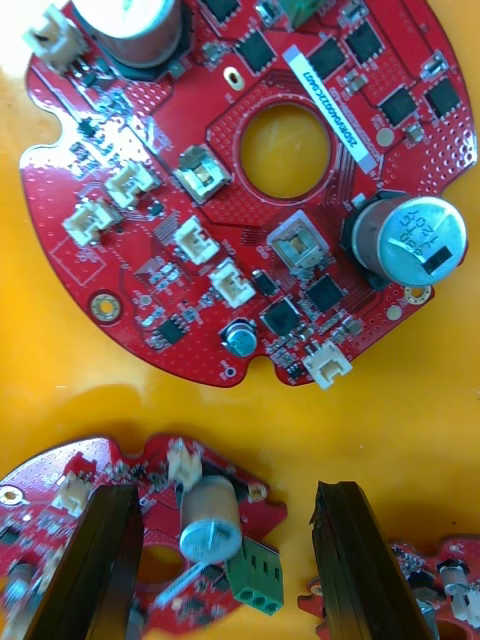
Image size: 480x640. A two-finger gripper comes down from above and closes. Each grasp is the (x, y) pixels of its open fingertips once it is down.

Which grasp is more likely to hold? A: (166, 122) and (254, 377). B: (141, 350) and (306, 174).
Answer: B

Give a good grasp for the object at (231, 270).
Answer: [[162, 302], [269, 217]]

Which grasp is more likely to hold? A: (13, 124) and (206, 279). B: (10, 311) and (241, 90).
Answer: B

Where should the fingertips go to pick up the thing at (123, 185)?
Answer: [[26, 266], [211, 137]]

